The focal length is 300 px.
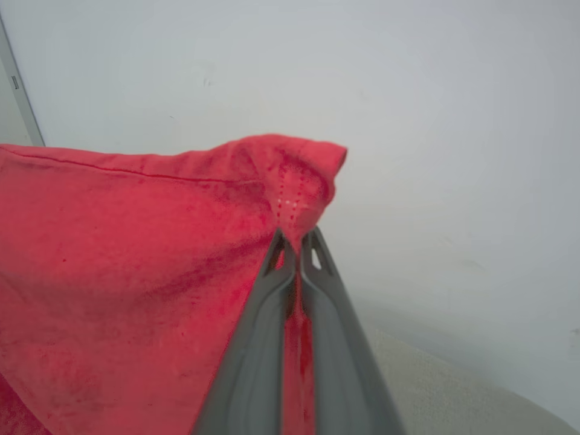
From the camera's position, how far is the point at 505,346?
1.746ft

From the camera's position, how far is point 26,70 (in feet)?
2.603

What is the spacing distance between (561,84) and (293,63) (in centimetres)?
36.0

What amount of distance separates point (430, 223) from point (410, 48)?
26.7cm

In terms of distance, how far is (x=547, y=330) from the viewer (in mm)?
484

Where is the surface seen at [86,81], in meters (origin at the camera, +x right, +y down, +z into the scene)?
(-0.489, -0.327, 0.704)

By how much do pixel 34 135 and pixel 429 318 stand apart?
123.4 centimetres

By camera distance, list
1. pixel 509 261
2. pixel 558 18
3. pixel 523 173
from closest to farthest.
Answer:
pixel 558 18, pixel 523 173, pixel 509 261

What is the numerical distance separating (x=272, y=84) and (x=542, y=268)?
52.4cm

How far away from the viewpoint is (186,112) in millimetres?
612

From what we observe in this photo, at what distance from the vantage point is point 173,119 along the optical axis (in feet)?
2.088

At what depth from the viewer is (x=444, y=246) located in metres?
0.497

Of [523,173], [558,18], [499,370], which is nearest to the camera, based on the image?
[558,18]

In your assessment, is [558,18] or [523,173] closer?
[558,18]

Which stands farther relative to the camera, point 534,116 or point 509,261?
point 509,261

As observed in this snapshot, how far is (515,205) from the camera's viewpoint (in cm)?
41.9

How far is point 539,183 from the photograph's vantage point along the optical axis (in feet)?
1.288

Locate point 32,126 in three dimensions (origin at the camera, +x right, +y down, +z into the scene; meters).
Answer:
(-0.800, -0.283, 0.910)

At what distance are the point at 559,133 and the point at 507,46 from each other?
0.424 ft

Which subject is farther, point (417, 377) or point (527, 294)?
point (527, 294)

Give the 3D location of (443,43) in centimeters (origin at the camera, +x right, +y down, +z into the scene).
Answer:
(20.1, -22.7, 37.6)

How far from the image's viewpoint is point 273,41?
0.471 metres

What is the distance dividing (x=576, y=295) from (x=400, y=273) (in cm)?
26.5
